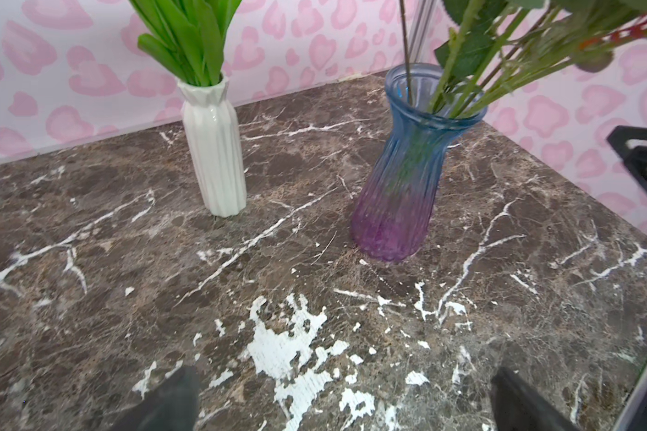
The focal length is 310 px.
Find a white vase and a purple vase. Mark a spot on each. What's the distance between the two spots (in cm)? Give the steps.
White vase: pixel (208, 111), depth: about 33.0 cm
Purple vase: pixel (394, 202), depth: about 35.8 cm
Gap across the image: about 22.4 cm
Depth gap = 35.8 - 33.0 = 2.8 cm
Total distance = sqrt(gap across the image^2 + depth gap^2) = sqrt(22.4^2 + 2.8^2) = 22.6 cm
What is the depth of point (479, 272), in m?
0.443
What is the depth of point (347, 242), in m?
0.444
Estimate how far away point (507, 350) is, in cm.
37.5
